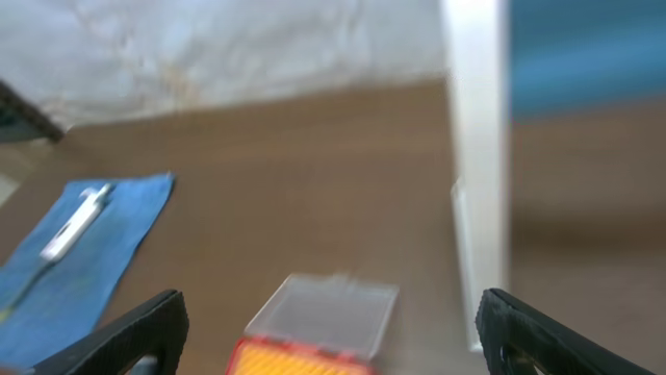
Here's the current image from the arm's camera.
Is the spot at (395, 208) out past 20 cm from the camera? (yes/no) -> yes
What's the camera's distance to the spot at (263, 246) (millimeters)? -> about 428 mm
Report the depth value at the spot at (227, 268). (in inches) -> about 16.8 in
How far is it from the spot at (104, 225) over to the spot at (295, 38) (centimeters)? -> about 43.7 cm
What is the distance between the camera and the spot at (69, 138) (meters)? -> about 0.837 m
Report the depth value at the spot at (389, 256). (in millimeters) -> about 361 mm
